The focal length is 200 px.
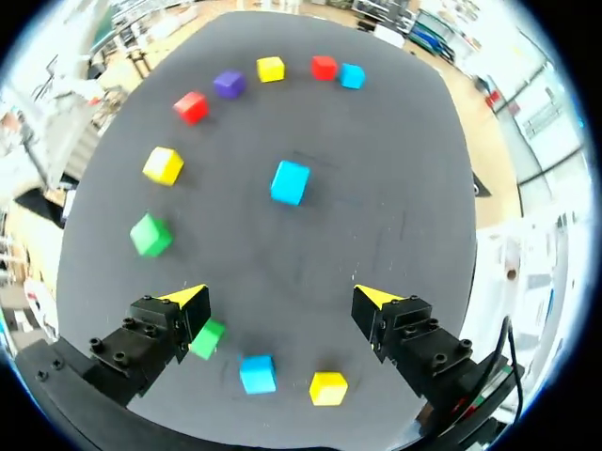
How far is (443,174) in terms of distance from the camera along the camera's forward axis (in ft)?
0.797

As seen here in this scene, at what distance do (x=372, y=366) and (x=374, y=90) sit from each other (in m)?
0.417

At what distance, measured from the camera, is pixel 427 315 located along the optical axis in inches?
2.40

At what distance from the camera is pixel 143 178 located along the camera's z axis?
204mm

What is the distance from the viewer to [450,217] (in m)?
0.227

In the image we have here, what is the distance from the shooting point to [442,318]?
0.194 m

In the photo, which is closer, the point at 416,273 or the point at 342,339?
the point at 342,339

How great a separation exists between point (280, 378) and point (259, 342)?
0.177ft

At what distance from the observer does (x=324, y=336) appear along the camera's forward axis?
0.601 feet

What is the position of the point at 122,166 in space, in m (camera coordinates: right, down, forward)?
(-0.236, -0.074, 0.204)

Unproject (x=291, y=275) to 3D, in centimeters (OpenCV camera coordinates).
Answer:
(0.3, 5.8, 19.5)

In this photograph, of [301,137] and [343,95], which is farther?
[343,95]

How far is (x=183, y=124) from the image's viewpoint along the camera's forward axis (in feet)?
0.735

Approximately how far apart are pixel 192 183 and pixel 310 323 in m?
0.202

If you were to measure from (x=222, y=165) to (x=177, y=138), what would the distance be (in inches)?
3.33

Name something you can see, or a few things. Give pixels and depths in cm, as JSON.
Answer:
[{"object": "blue cube", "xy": [290, 183], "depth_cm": 18.5}]

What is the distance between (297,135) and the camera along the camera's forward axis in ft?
0.757

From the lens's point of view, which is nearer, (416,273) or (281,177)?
(281,177)
